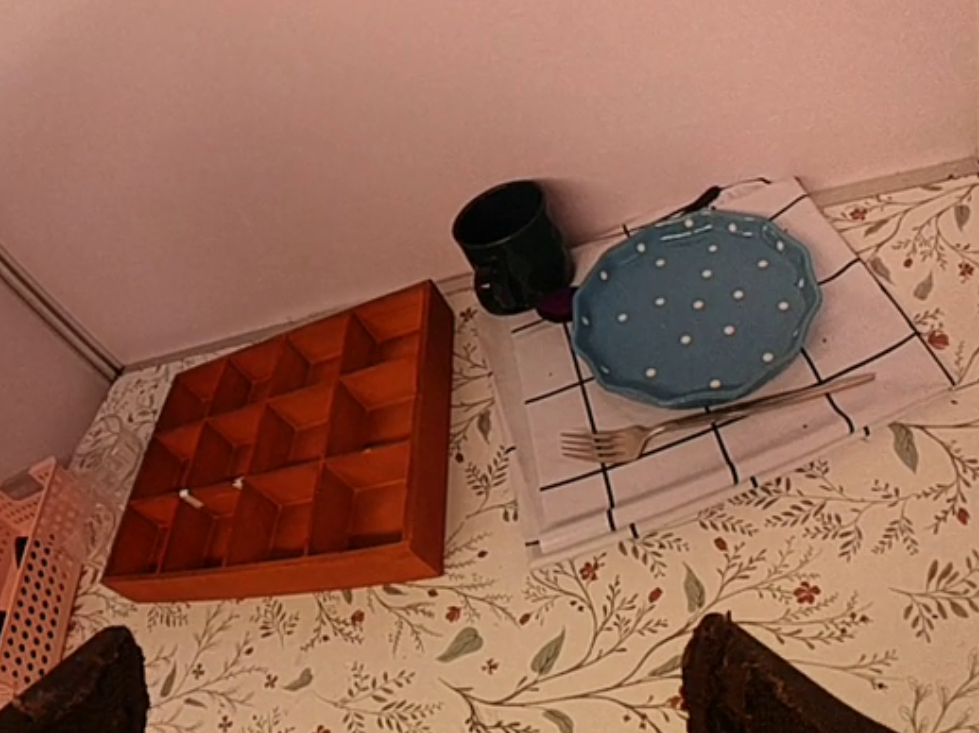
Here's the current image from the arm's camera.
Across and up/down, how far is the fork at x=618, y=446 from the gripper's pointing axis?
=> Right 14.9 cm, down 16.9 cm.
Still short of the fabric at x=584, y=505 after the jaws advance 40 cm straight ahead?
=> Nope.
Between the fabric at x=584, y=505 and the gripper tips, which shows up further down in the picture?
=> The gripper tips.
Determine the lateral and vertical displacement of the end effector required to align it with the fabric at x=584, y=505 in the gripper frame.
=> Right 12.0 cm, down 19.4 cm.
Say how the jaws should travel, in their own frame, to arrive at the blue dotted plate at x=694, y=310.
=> Right 22.2 cm, down 9.5 cm, forward 36.0 cm.
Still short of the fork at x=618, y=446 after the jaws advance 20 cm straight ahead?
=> Yep.
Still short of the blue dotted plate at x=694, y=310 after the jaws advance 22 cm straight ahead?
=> Yep.
